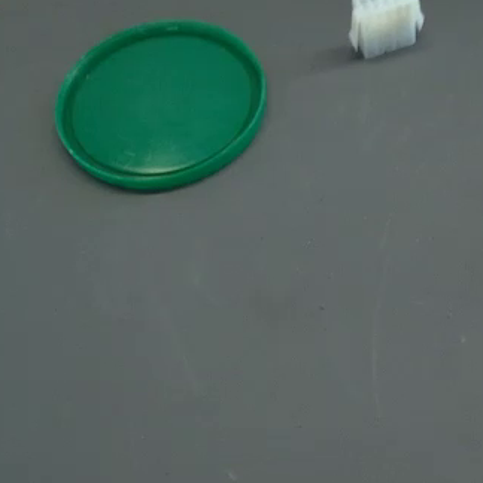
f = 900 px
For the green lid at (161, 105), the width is 0.088 m.
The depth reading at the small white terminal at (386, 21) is 0.371 m.
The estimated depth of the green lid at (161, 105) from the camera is 0.379 m.
